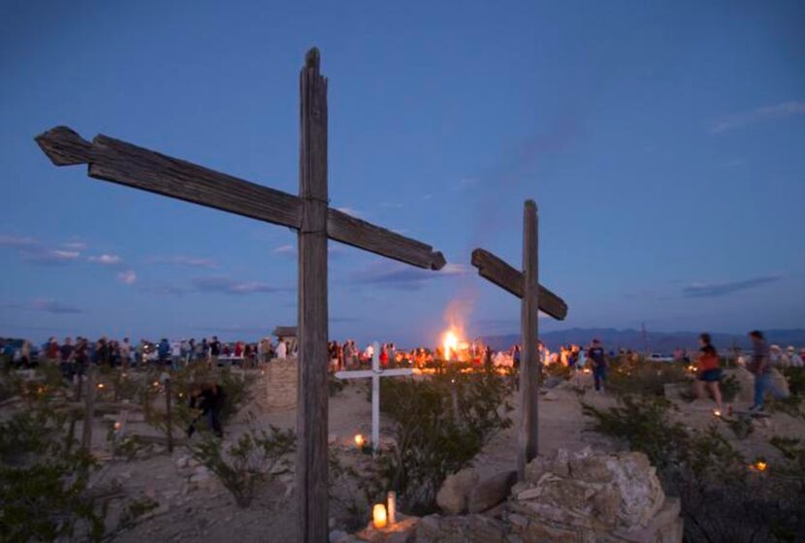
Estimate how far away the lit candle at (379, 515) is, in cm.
528.1
